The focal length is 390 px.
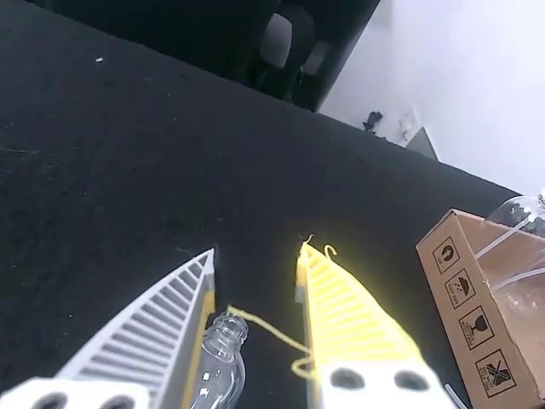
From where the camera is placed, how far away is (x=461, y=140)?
54.71 inches

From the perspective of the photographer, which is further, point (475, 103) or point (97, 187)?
point (475, 103)

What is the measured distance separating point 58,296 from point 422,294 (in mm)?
274

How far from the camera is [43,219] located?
242 millimetres

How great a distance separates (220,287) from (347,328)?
172 mm

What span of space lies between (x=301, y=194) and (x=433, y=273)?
0.135 metres

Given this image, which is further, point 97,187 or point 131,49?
point 131,49

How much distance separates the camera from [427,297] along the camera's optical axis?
0.328 metres

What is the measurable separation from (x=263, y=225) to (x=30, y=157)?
17.4 centimetres

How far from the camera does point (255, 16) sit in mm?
708

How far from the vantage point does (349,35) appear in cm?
171.1

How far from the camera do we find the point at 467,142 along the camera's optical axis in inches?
53.59

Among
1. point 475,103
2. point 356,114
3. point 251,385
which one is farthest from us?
point 356,114

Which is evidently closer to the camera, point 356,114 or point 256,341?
point 256,341

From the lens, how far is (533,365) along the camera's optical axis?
311 mm

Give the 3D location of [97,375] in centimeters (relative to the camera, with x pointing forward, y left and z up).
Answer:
(7.7, 3.3, -3.5)

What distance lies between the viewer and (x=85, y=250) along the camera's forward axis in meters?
0.236

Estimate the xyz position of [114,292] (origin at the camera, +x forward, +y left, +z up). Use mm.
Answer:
(224, 85, -53)

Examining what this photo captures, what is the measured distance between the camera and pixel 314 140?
1.425 ft

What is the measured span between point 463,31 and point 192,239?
161.3 cm

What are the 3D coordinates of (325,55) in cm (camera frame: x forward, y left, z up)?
(180.3, -29.7, 66.6)

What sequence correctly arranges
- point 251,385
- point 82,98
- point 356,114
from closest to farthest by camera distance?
point 251,385, point 82,98, point 356,114

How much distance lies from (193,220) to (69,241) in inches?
3.26
